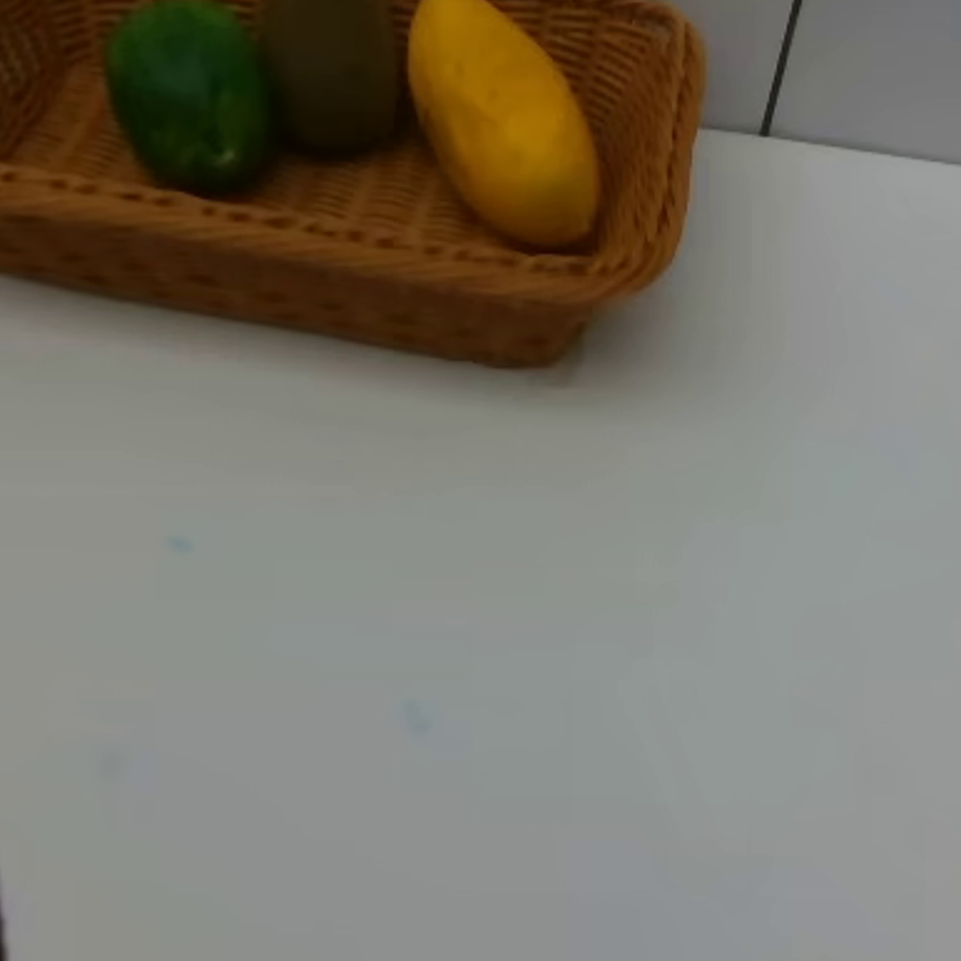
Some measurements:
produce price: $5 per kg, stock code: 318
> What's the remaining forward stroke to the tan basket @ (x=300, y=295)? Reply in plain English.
Something like 0.430 meters.
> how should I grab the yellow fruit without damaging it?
Close gently around its middle with light force so it doesn't bruise, then lift straight up.
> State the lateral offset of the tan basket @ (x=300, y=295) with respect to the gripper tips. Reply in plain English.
0.054 meters to the left, approximately.
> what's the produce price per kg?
$5 per kg
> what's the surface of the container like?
It has a woven wicker-style texture with a braided-looking rim.
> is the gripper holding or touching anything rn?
No held object is visible in this view.
